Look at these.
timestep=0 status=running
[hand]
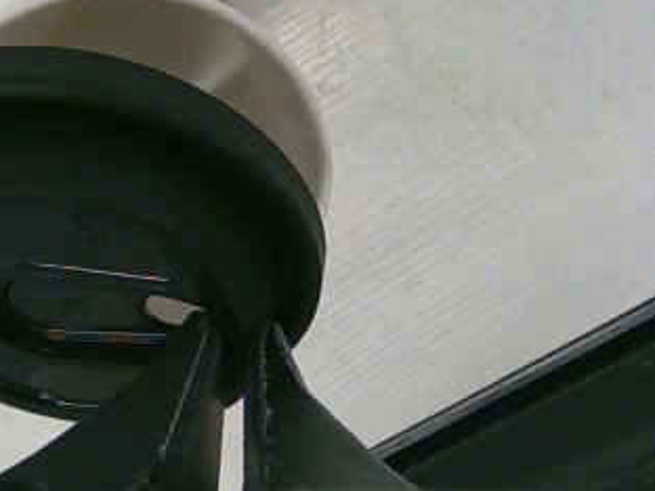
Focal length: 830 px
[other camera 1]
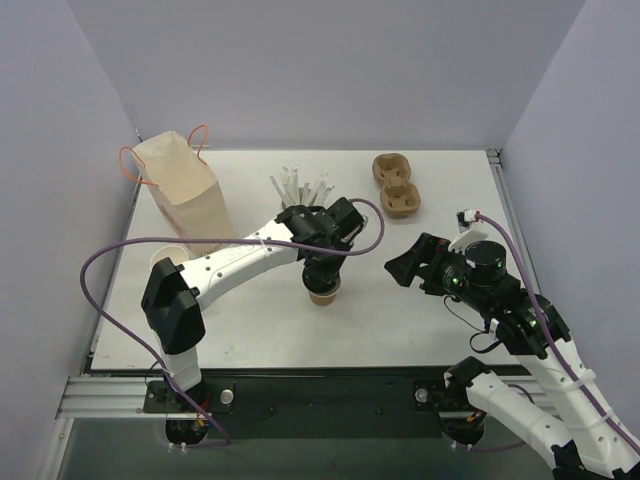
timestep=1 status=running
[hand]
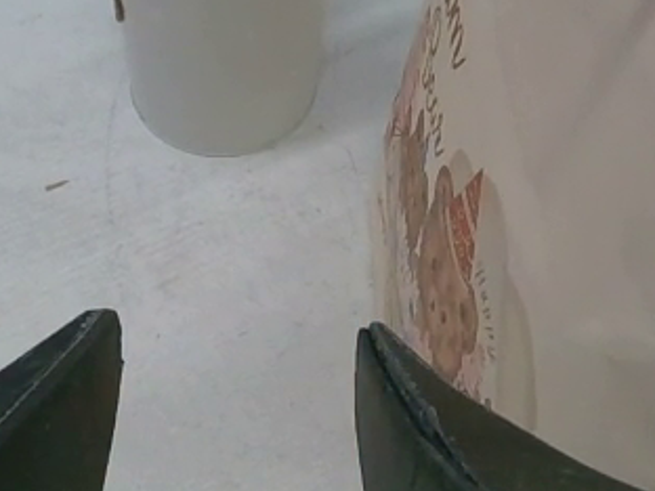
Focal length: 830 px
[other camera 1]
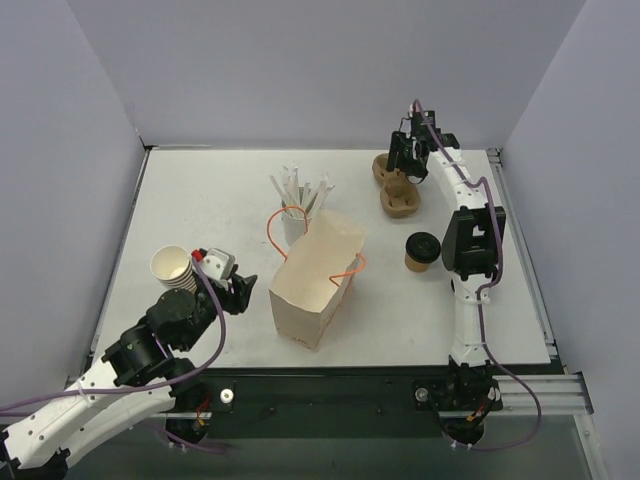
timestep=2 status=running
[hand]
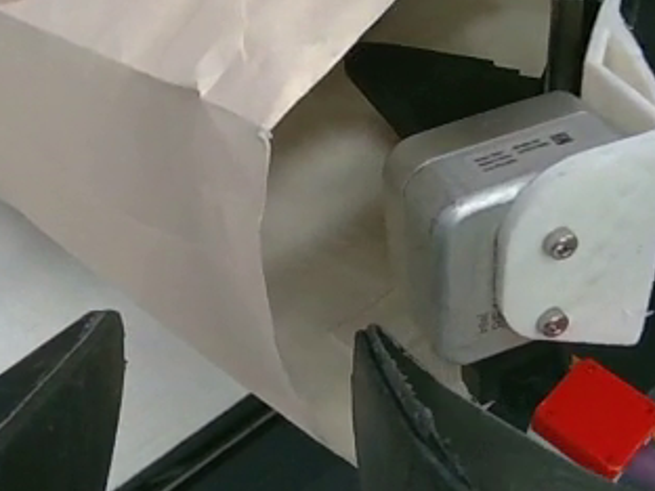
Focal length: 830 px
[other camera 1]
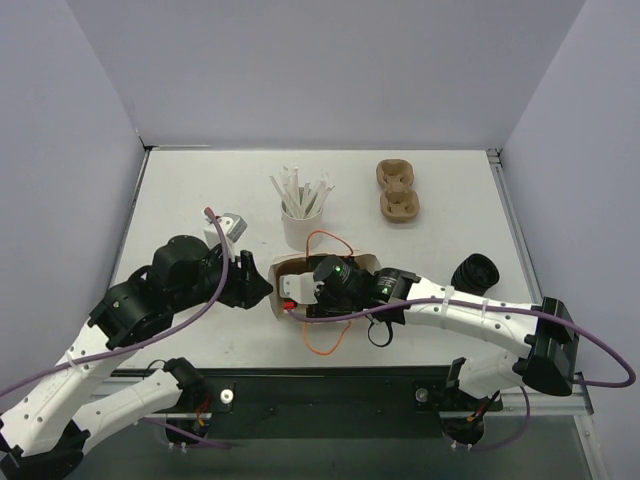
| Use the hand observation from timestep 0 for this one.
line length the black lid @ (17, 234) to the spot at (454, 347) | 0.225 m |
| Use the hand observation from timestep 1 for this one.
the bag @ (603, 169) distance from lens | 0.151 m |
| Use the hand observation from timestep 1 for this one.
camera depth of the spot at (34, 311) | 0.390 m |
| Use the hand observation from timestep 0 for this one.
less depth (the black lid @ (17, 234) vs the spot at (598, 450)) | The black lid @ (17, 234) |
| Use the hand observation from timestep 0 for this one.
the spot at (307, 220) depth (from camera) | 0.142 m |
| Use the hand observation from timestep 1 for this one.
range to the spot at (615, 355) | 0.145 m |
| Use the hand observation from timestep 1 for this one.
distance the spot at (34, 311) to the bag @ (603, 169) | 0.309 m |
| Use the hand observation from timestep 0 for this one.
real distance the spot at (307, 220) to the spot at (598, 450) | 0.268 m |
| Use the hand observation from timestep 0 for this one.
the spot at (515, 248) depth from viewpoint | 0.307 m |
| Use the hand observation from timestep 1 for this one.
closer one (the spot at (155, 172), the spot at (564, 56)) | The spot at (564, 56) |
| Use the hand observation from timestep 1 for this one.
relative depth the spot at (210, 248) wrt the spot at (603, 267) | 0.266 m |
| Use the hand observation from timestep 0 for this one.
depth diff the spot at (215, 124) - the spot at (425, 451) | -0.228 m |
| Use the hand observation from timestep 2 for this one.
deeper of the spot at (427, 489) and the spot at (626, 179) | The spot at (626, 179) |
